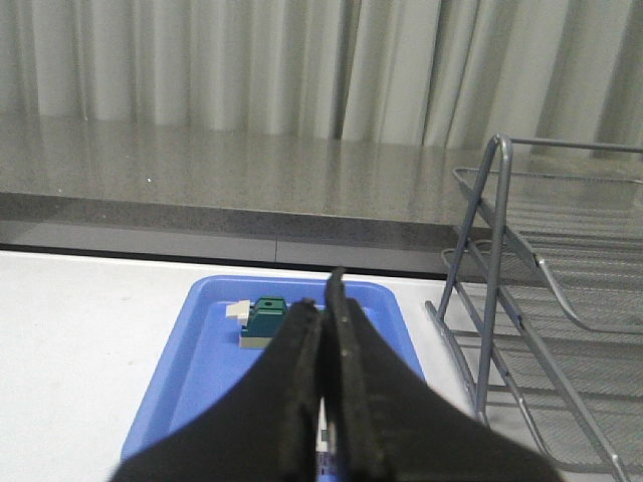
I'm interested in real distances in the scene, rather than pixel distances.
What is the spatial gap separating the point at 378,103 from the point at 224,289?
2.875 ft

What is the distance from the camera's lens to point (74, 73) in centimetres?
132.3

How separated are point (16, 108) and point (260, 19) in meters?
0.705

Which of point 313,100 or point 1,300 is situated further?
point 313,100

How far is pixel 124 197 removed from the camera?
73.8 cm

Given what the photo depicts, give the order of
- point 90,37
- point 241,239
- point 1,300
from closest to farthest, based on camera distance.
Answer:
point 1,300 < point 241,239 < point 90,37

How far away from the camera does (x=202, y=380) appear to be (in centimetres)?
50.7

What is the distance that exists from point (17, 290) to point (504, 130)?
123.1 centimetres

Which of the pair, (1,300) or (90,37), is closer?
(1,300)

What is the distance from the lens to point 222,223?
737 mm

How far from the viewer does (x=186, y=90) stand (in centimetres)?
136.5

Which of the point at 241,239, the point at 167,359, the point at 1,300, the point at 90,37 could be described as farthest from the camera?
the point at 90,37

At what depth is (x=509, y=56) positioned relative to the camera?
4.428ft

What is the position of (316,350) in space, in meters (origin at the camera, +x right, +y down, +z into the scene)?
(-0.001, 0.027, 0.102)

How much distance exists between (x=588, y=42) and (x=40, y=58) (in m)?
1.433

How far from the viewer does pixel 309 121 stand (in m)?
1.380

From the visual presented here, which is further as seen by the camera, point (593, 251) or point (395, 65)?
point (395, 65)

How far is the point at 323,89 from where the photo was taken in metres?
1.333

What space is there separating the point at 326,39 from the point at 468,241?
891mm

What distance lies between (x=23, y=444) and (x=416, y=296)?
496 millimetres

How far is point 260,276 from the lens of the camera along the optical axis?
0.735 metres

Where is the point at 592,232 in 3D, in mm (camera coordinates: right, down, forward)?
(303, 16, 558)

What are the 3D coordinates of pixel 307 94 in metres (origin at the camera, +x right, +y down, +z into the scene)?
(-0.039, -0.342, 1.363)
